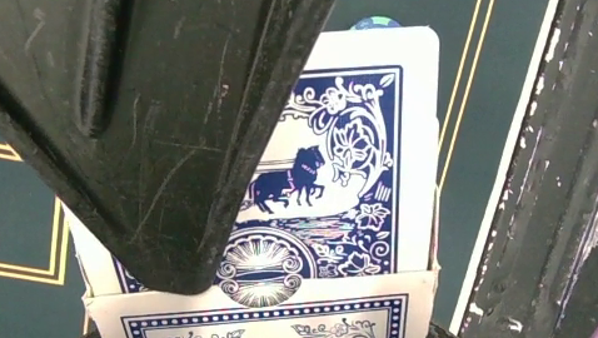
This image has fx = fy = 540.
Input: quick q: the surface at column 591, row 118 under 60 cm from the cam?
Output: yep
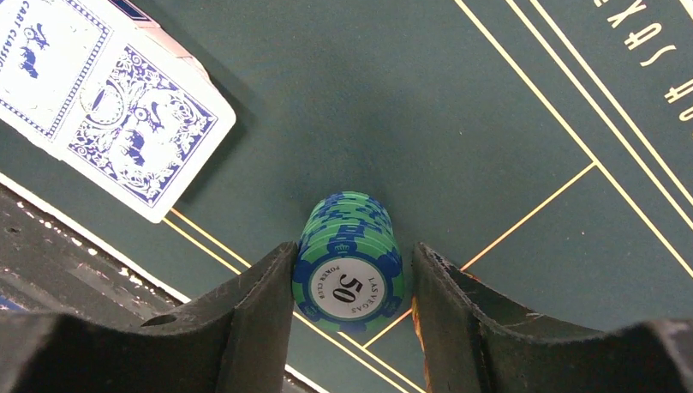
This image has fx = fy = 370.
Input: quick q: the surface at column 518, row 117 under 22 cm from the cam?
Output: yep
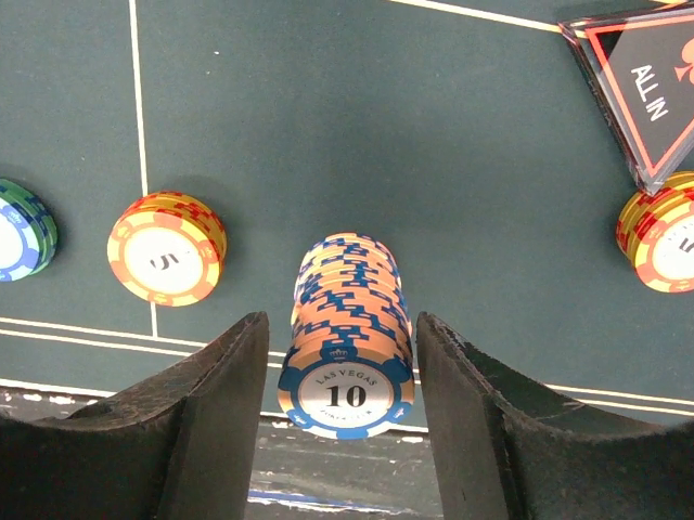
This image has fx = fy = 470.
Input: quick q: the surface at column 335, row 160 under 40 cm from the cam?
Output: yep
